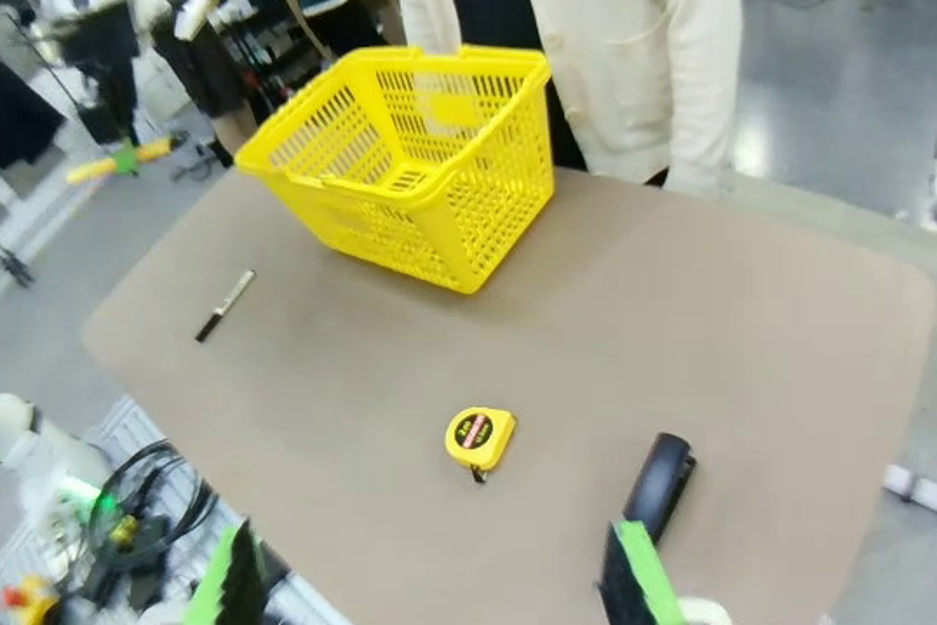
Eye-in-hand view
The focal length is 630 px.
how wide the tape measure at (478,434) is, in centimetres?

Just about 6.0 cm.

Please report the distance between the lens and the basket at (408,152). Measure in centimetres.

Estimated at 89.2 cm.

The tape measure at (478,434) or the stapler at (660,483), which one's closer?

The stapler is nearer.

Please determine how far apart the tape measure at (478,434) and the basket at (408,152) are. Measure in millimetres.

About 480 mm, straight-line.

